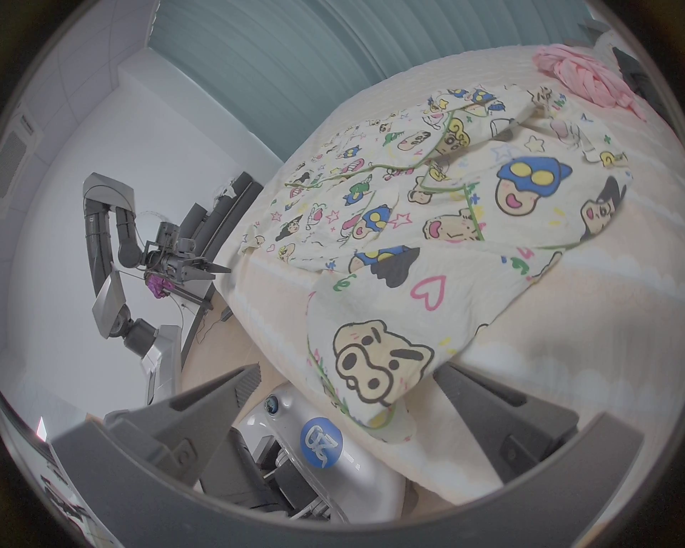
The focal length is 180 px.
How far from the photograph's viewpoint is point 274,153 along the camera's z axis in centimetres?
206.7

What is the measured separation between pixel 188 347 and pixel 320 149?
2.53 meters

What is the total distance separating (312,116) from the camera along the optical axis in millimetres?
1418

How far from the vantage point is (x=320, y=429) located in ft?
0.95

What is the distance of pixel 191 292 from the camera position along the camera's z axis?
5.896 ft

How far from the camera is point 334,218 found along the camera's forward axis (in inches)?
9.67

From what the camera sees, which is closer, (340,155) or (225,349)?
(340,155)

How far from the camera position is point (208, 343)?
4.741 ft

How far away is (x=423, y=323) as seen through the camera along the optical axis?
96 mm

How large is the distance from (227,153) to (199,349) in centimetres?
217.4

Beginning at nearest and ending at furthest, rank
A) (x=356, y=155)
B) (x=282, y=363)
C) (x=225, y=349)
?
(x=282, y=363) < (x=356, y=155) < (x=225, y=349)

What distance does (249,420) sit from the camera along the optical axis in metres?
0.40

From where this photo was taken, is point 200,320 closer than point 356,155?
No

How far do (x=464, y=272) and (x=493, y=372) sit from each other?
0.06m

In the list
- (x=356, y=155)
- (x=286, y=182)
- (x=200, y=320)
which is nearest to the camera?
(x=356, y=155)

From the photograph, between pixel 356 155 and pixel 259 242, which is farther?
pixel 259 242

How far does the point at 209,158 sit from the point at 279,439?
2669 millimetres

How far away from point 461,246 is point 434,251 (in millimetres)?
18

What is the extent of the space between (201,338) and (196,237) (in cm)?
107.5

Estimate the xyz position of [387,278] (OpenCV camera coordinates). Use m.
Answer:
(0.030, 0.003, 0.122)

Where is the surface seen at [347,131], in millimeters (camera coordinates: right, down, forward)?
(14, -420, 462)

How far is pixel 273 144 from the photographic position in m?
1.91

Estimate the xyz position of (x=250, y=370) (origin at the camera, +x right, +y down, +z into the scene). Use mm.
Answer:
(-46, 48, 80)
